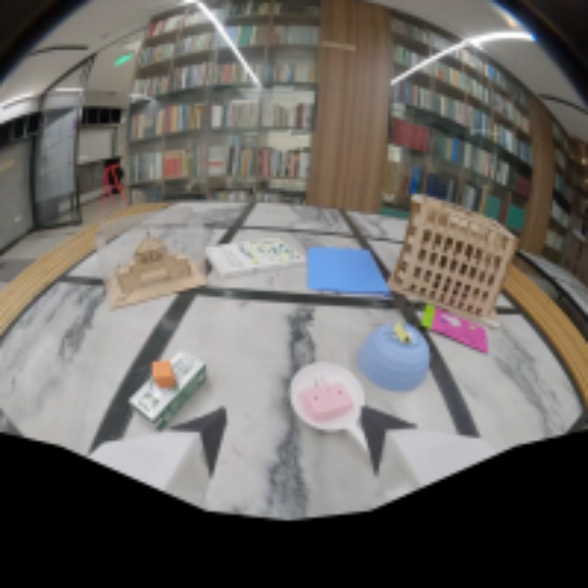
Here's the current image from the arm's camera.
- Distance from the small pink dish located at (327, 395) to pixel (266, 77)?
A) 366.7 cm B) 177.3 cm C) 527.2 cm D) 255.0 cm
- D
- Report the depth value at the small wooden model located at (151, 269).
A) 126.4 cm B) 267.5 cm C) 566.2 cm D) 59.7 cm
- D
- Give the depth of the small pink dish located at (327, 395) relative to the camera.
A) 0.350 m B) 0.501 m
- A
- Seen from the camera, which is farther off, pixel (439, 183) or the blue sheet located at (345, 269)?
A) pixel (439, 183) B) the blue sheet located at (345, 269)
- A
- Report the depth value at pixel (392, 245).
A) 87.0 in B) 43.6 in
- B
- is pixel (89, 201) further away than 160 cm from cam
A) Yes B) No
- A
